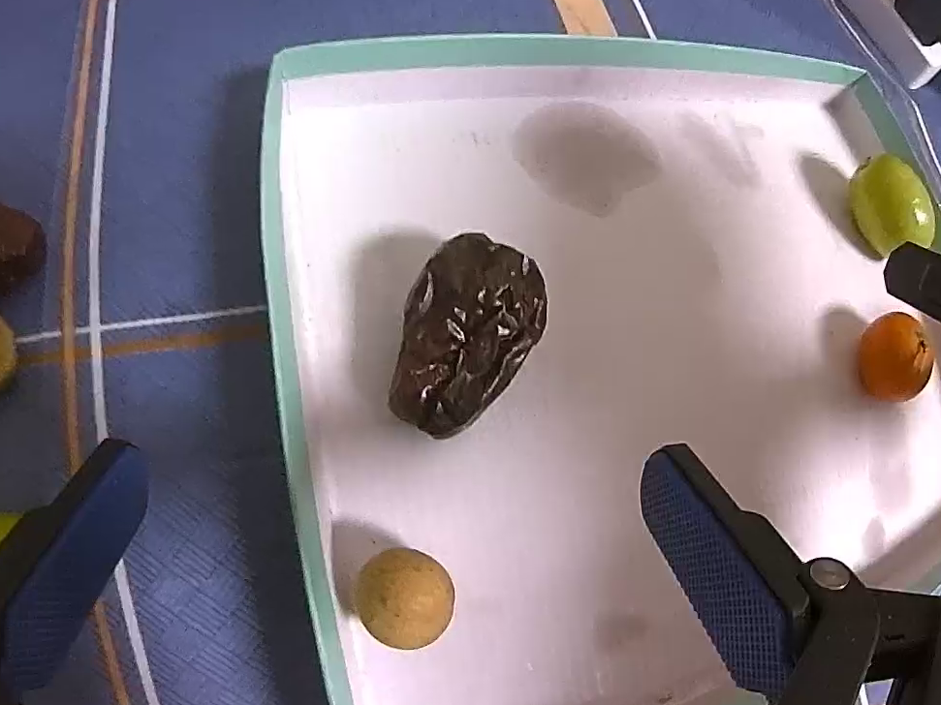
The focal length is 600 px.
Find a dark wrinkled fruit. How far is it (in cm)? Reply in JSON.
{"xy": [473, 324], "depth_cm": 14.9}
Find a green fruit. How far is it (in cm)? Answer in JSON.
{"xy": [893, 206], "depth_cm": 18.5}
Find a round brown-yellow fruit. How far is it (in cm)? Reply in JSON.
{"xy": [403, 599], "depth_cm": 12.6}
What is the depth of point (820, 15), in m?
0.283
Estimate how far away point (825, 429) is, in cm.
17.3
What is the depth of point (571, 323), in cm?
18.2
